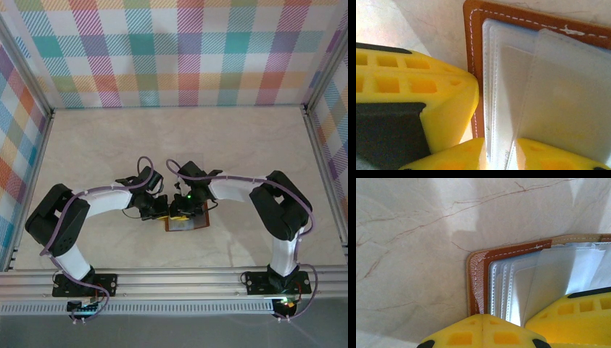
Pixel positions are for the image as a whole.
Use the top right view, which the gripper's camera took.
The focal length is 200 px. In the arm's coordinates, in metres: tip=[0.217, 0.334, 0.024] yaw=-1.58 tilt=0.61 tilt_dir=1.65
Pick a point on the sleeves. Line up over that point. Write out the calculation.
Sleeves: pixel (501, 102)
Spot straight below the gripper: (514, 132)
Offset right in the image: about -0.007 m
Offset up in the image: about 0.016 m
Image right, in the arm's axes = (cos(yaw), sin(yaw)) = (cos(-1.58), sin(-1.58)) = (-0.009, -1.000)
Image up, in the arm's axes = (-sin(yaw), cos(yaw)) = (1.000, -0.009)
Move = offset right * image right + offset up * image up = -0.007 * (-0.009, -1.000) + 0.016 * (1.000, -0.009) = (0.016, 0.007) m
Target = tip + move = (0.217, 0.334) + (0.016, 0.007) = (0.233, 0.341) m
Distance to move = sqrt(0.016^2 + 0.007^2) = 0.017 m
Lined up before the move (within 0.02 m)? 0.017 < 0.02, so yes
